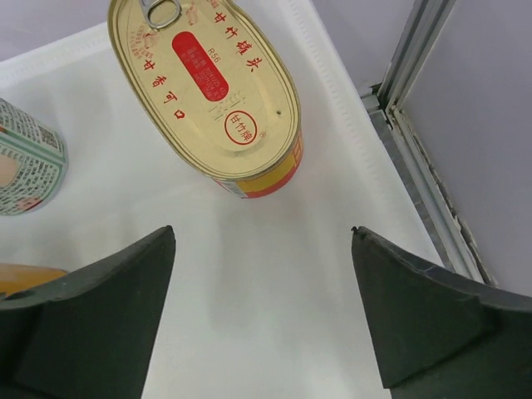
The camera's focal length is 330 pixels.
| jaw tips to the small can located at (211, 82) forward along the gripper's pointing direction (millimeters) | 75 |
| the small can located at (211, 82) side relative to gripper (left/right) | left |
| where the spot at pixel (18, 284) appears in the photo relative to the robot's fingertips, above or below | below |
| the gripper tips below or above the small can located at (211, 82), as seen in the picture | below |
